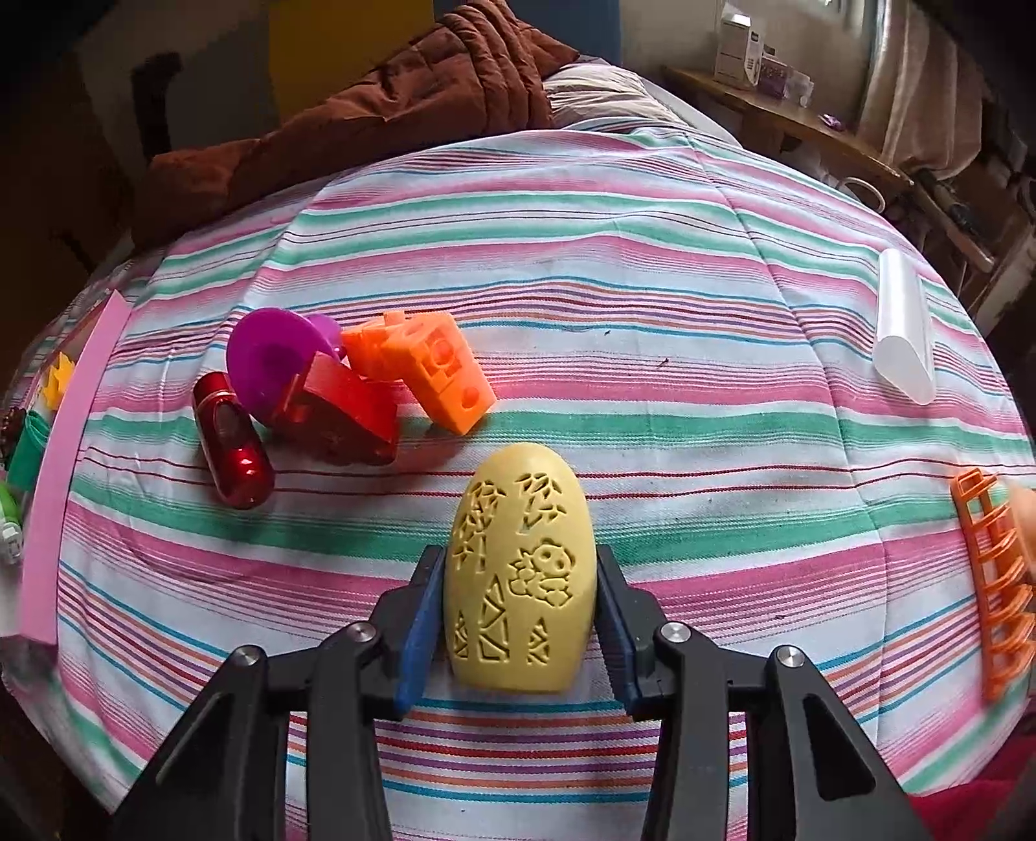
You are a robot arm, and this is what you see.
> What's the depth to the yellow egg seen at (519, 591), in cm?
Looks like 9.3 cm.
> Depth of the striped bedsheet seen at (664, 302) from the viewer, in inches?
About 6.8 in.
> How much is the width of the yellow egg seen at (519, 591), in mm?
39 mm or so.
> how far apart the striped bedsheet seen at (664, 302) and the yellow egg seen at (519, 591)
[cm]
Straight line: 15.1 cm.
